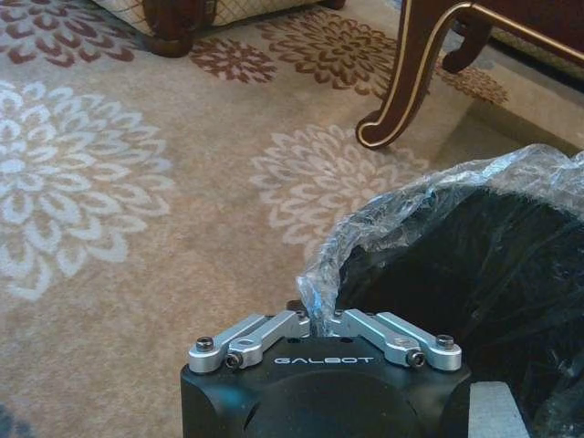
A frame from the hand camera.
Length of the straight line joining the curved table leg at x=411, y=78 and the spot at x=339, y=15? Tell me briefly.
I'd say 82.9 cm.
Which sits in front relative to the camera, the spot at x=339, y=206 or the spot at x=367, y=62? Tell me briefly.
The spot at x=339, y=206 is nearer.
Is the spot at x=357, y=65 less than 200 cm away from where the picture was taken?
Yes.
Which is further off, the spot at x=168, y=161 or the spot at x=542, y=74? Tell me briefly.
My answer is the spot at x=542, y=74.
Distance from camera to the spot at x=29, y=312: does it exceed 60 cm?
No.
Which of these two is further from the camera: the spot at x=339, y=15, the curved table leg at x=411, y=78? Tell me briefly.
The spot at x=339, y=15, it's more distant.
Any idea how far the spot at x=339, y=206 is from the spot at x=542, y=74? Tell me briefly.
My estimate is 147.5 cm.
